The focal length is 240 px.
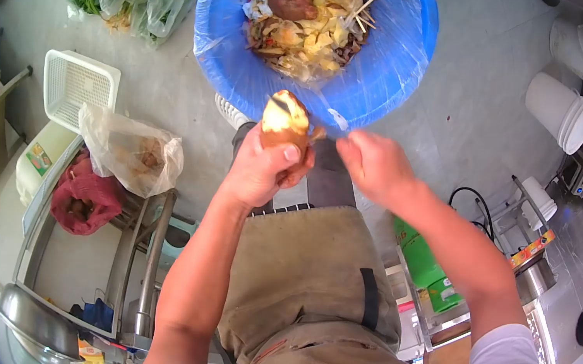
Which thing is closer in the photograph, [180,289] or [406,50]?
[180,289]

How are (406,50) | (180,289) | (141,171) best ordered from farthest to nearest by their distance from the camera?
(141,171), (406,50), (180,289)

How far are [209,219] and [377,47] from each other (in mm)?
499

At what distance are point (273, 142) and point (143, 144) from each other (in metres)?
0.907

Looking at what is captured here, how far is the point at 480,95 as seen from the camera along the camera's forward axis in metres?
0.813

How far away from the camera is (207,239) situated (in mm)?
274

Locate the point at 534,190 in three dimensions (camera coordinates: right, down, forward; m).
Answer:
(2.350, 0.096, 1.403)

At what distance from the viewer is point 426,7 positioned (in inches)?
10.90

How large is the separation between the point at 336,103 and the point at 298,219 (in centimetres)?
25.9

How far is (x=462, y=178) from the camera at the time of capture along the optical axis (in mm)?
1239

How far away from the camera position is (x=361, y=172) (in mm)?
278

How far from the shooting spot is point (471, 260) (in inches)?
9.05

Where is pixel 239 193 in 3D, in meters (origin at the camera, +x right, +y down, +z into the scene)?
(-0.059, 0.012, 0.265)

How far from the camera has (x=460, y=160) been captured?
3.696 feet

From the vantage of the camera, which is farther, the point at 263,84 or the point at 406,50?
the point at 263,84

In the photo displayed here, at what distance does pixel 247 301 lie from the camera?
0.407m

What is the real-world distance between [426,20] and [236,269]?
0.584 meters

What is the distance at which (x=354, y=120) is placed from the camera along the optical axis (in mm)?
440

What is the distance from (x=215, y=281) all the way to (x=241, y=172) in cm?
14.7

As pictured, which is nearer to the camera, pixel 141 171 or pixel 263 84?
pixel 263 84

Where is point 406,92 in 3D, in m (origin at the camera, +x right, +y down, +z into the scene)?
(0.214, -0.170, 0.392)

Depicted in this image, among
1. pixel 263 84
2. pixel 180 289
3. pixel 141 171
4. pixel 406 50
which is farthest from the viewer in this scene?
pixel 141 171

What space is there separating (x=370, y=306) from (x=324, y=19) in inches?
23.24
